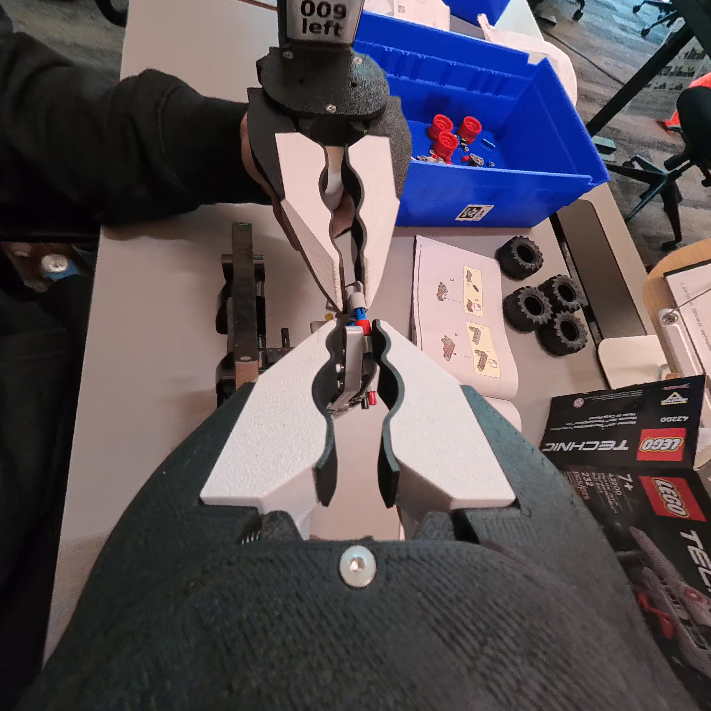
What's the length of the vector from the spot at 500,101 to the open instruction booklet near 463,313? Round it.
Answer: about 35 cm
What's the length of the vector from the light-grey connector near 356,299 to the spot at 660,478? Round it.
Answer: about 27 cm
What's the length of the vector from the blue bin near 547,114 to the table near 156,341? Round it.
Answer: about 57 cm
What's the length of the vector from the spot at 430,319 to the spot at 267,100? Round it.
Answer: about 25 cm
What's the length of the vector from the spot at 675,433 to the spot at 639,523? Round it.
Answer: about 8 cm
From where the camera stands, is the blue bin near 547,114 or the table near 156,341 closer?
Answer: the table
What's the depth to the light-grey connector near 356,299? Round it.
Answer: about 15 cm
